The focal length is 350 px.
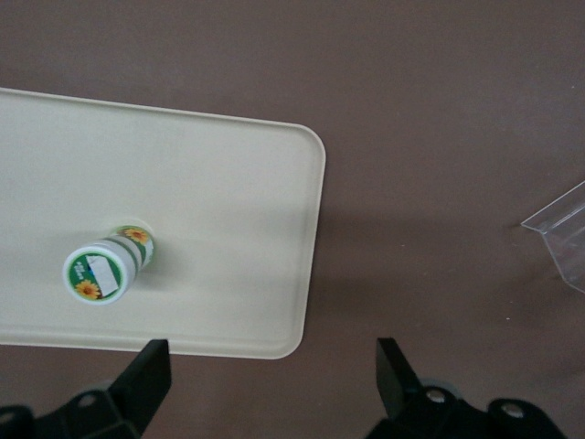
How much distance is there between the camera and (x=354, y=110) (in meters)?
0.369

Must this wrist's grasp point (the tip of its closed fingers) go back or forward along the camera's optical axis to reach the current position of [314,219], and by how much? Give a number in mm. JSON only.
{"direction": "forward", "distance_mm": 231}

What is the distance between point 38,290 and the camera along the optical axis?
0.380 meters

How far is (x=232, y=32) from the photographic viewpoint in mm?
343

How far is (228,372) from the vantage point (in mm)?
424

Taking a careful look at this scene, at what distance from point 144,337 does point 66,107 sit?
25.9 cm

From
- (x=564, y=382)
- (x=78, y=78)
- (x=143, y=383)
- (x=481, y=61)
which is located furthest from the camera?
(x=564, y=382)

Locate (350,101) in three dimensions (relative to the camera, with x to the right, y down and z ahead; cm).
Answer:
(5.6, -12.3, 36.7)

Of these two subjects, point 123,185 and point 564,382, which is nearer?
point 123,185

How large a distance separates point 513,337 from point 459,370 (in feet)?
0.267

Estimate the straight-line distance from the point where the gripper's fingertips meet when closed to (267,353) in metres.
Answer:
0.283

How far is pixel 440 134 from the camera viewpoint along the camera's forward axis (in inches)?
15.06

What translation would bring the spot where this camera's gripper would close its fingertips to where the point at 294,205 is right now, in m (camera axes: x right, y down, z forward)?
(0.008, -0.069, 0.229)

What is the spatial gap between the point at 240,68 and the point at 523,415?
350 mm

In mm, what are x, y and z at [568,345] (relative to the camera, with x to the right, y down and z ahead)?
(356, 164, 458)

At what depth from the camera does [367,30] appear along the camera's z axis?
0.353 m

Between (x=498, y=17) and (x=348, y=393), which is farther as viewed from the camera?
(x=348, y=393)

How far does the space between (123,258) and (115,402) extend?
22.2 cm

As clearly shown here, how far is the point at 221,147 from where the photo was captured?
36.5cm

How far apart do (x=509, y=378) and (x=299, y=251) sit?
33.5cm

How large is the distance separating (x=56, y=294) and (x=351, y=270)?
1.080ft

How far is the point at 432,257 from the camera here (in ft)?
1.358

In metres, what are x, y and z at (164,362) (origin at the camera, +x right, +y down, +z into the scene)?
(-0.051, 0.055, 0.135)

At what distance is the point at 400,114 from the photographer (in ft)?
1.228

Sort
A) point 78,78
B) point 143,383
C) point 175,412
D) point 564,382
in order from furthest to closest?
point 564,382 > point 175,412 > point 78,78 > point 143,383

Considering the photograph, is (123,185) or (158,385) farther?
(123,185)

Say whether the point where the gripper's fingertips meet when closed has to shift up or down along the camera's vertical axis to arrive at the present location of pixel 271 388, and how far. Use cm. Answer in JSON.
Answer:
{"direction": "down", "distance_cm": 15.5}
